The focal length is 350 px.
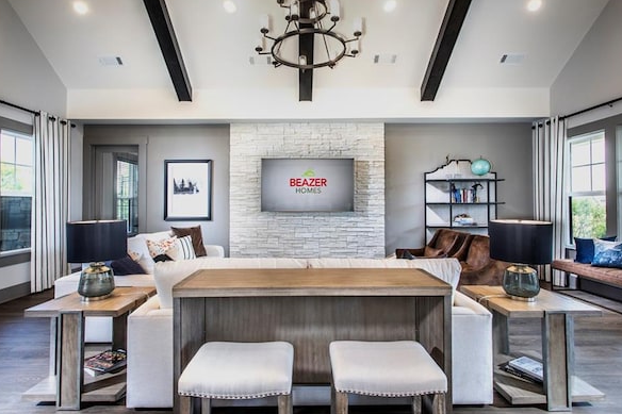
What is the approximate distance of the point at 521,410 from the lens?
2150mm

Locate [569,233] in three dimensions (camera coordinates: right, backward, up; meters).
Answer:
(3.97, -5.48, -0.41)

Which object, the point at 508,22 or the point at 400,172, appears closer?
the point at 508,22

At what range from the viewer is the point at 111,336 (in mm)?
2993

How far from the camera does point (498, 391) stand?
231 centimetres

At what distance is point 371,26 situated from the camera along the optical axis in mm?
4558

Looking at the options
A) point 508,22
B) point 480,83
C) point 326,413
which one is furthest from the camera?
point 480,83

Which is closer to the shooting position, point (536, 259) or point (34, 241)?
point (536, 259)

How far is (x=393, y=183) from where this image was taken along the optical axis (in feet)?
19.8

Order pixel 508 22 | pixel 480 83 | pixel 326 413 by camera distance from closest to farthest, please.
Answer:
pixel 326 413
pixel 508 22
pixel 480 83

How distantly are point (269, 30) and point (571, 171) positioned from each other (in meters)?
5.22

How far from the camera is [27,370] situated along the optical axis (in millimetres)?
2568

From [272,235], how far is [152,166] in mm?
2402

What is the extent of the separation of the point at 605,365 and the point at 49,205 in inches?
255

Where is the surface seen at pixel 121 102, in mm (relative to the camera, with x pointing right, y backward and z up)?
(-3019, -5422, 1667)

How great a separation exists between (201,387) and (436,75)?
4.93 metres

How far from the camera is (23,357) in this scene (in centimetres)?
278

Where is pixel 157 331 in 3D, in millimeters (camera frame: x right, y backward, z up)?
(-892, -1998, -719)

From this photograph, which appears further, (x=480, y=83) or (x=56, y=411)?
(x=480, y=83)

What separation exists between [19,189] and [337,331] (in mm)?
5007

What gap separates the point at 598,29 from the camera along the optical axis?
183 inches

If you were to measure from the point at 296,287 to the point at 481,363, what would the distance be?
4.28 ft

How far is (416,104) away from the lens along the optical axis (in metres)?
5.48
